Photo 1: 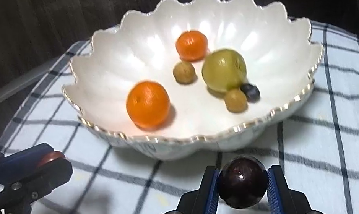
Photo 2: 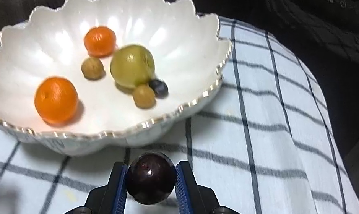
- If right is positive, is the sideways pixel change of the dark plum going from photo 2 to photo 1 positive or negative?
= positive
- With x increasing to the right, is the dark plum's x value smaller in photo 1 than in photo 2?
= no
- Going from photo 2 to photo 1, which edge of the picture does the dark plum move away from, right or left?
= left
